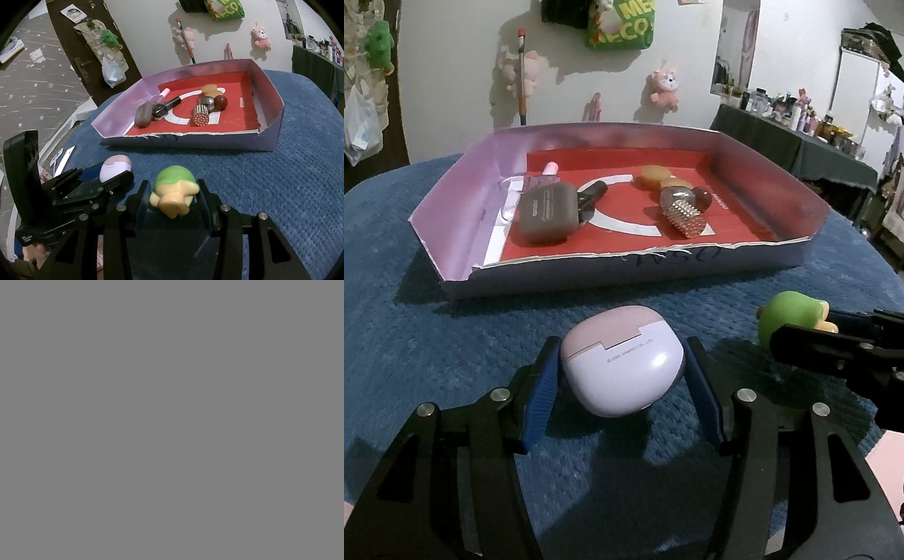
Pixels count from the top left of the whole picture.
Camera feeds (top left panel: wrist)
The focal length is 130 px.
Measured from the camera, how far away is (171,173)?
0.11 m

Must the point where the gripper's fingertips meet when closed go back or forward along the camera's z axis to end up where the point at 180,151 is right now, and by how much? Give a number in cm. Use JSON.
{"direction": "forward", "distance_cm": 6.4}

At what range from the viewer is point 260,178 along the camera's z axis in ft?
0.40

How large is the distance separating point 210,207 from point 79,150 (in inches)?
16.91

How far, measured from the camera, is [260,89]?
0.19 metres

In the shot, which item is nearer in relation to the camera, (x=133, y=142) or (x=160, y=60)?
(x=133, y=142)

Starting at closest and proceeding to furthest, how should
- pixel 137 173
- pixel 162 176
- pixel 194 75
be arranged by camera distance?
pixel 162 176
pixel 137 173
pixel 194 75

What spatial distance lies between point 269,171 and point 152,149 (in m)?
0.18

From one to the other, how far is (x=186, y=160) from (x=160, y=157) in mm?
43

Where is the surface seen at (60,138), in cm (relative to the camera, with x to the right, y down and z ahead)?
(-69.2, -6.8, 59.3)

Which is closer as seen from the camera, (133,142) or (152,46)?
(133,142)

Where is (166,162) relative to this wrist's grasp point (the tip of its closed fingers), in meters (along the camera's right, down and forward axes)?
(-0.010, -0.018, 0.061)

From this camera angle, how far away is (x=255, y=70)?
0.641 feet

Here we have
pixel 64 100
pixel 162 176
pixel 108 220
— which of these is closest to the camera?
pixel 108 220

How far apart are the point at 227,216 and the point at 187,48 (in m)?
1.36

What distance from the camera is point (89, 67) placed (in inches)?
30.32

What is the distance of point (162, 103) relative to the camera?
315 millimetres

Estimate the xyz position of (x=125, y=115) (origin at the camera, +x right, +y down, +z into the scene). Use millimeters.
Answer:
(-122, -86, 317)

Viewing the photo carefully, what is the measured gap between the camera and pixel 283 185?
104 mm

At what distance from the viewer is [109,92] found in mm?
1006

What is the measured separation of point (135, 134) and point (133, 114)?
0.10 metres

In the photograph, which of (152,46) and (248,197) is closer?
(248,197)

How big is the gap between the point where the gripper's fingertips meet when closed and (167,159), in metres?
0.07

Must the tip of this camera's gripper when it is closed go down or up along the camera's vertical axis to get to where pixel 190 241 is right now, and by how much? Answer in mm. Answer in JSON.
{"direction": "down", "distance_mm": 55}

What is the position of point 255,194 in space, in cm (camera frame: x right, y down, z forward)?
(8.8, 4.8, 11.3)

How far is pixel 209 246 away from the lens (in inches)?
3.83

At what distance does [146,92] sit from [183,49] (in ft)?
3.69
